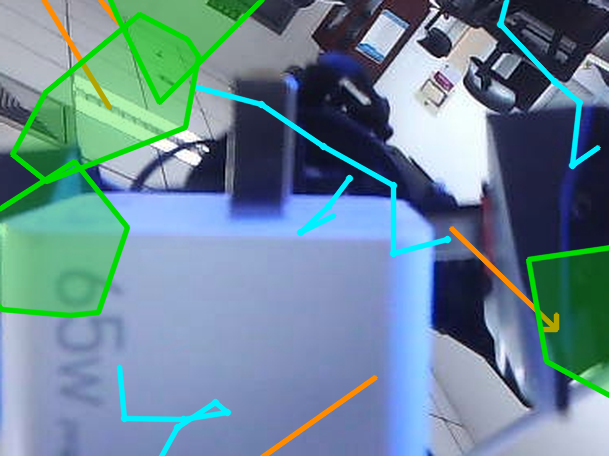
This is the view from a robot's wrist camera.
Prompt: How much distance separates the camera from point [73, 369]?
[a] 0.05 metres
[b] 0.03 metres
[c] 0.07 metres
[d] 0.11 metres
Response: c

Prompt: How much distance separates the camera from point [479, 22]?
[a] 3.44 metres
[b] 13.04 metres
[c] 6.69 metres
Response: a

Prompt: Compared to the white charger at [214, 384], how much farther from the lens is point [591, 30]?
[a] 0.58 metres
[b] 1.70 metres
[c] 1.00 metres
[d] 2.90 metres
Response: d

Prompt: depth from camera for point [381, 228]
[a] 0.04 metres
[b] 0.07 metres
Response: b

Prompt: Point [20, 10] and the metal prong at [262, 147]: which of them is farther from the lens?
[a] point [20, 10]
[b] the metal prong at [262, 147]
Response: a

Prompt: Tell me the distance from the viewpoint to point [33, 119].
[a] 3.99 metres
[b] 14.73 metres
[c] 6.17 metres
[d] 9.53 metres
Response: a

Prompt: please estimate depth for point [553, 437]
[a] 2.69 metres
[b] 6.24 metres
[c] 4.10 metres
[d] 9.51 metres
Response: c

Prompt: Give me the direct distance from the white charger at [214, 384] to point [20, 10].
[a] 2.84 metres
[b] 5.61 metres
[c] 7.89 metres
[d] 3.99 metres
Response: b

